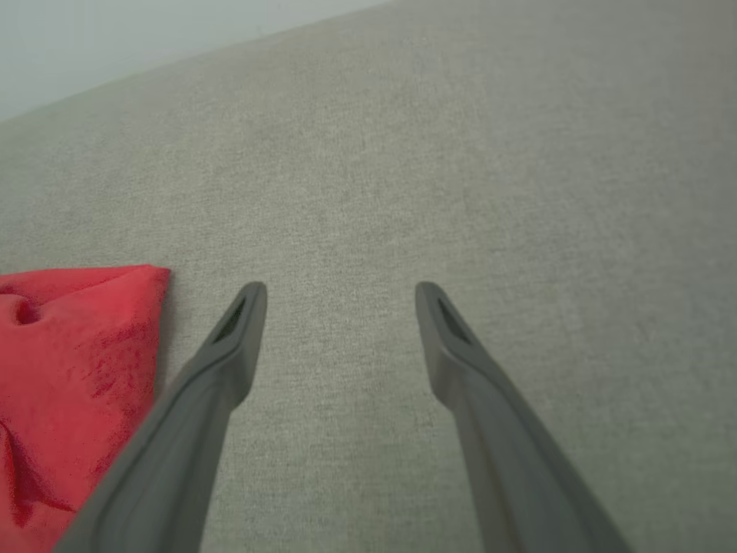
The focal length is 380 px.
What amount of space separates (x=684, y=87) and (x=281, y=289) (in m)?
0.269

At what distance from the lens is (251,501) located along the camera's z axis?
0.163m

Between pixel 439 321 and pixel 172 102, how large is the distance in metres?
0.355

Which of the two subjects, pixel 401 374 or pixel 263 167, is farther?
pixel 263 167

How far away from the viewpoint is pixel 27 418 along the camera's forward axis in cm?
16.9

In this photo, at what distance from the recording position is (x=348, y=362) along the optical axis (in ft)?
0.596

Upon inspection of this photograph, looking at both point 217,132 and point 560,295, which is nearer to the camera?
point 560,295

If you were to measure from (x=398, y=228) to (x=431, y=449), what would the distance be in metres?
0.111

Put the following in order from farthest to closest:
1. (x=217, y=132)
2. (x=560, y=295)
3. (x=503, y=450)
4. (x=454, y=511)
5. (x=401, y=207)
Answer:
(x=217, y=132) → (x=401, y=207) → (x=560, y=295) → (x=454, y=511) → (x=503, y=450)

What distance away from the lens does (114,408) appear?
0.168 m

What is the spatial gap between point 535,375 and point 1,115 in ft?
2.930

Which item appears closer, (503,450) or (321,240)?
(503,450)

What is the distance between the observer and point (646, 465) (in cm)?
14.9

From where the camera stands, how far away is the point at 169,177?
265 millimetres

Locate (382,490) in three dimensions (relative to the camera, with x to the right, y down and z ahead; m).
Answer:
(0.006, 0.090, 0.158)

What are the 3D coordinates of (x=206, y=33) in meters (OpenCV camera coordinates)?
(-0.228, -0.343, 0.500)

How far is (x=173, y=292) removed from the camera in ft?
0.693

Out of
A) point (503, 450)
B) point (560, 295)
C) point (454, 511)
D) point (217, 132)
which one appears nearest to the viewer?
point (503, 450)

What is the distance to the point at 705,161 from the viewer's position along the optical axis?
0.666ft

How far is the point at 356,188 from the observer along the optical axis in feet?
0.746

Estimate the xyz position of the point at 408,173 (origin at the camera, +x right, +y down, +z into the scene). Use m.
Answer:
(0.024, -0.062, 0.228)

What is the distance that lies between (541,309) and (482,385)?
120mm

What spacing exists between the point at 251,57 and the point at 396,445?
1.210 ft
